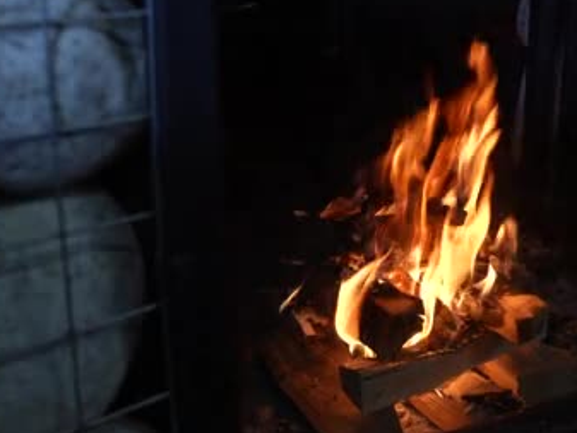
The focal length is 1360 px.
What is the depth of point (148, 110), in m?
1.030
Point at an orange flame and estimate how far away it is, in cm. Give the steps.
Location: (437, 202)
Edge pixels: (372, 356), (488, 52)
Apparent size = √((488 − 372)² + (356 − 52)²) = 325 px
Real size ≈ 37.6 cm
Distance from the camera = focal length × real size / apparent size = 1360 × 37.6 / 325 = 157.3 cm
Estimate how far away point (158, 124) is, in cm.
102.8
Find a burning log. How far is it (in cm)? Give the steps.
Location: (447, 361)
Edge pixels: (350, 397), (547, 312)
Apparent size = √((547 − 350)² + (397 − 312)²) = 215 px
Real size ≈ 22.0 cm
Distance from the camera = focal length × real size / apparent size = 1360 × 22.0 / 215 = 139.2 cm
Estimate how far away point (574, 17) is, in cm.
165.3
